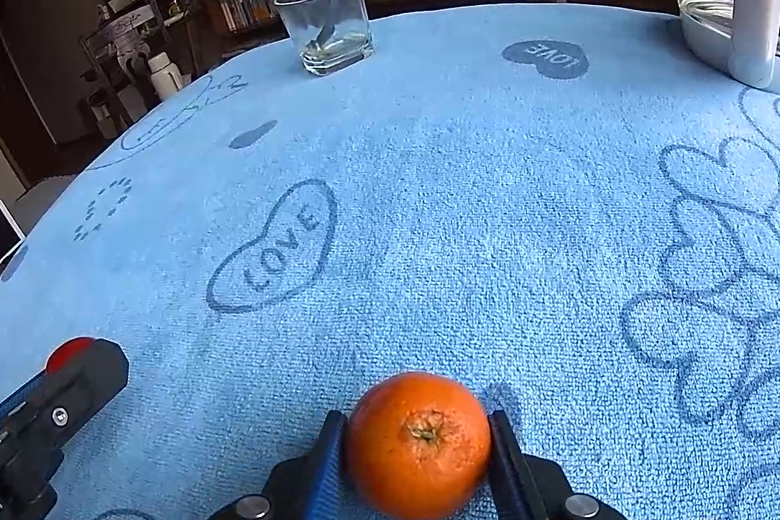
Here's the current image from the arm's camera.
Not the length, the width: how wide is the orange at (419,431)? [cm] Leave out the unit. 3.5
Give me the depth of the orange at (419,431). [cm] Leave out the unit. 9.9
